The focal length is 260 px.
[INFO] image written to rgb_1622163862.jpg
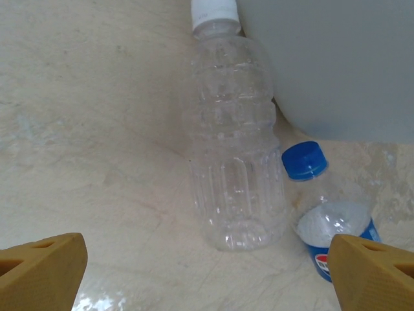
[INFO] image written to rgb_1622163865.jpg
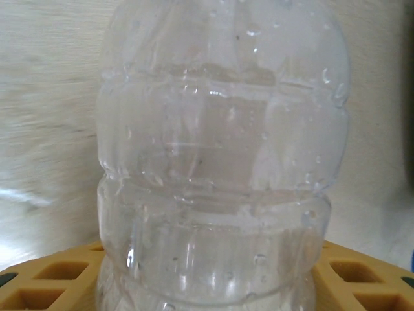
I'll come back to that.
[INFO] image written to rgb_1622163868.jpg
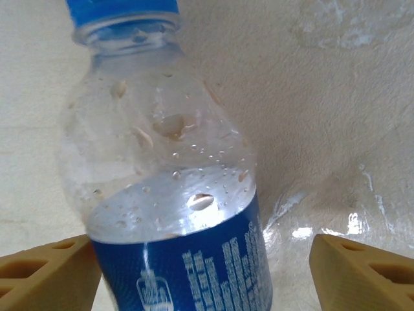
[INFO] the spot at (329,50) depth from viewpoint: 9.1 cm
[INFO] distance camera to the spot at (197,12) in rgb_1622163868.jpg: 9.8 cm
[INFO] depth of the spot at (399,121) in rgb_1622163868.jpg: 9.2 cm
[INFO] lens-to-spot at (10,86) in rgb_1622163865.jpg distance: 7.8 cm
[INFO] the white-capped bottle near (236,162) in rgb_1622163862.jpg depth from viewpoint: 15.1 cm
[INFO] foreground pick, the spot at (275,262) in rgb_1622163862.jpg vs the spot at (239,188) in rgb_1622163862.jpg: the spot at (239,188) in rgb_1622163862.jpg
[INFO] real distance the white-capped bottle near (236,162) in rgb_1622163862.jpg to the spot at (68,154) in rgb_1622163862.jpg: 10.8 cm
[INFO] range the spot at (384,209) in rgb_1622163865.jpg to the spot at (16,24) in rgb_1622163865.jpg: 20.9 cm
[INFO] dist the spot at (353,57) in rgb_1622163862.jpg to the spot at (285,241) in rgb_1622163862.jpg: 16.3 cm
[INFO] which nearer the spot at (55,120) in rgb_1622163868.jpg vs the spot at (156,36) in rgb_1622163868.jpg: the spot at (156,36) in rgb_1622163868.jpg
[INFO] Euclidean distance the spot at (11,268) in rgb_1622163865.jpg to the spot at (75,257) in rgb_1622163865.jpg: 1.5 cm
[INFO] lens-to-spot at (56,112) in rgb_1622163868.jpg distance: 12.6 cm
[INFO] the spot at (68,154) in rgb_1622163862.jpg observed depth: 16.4 cm
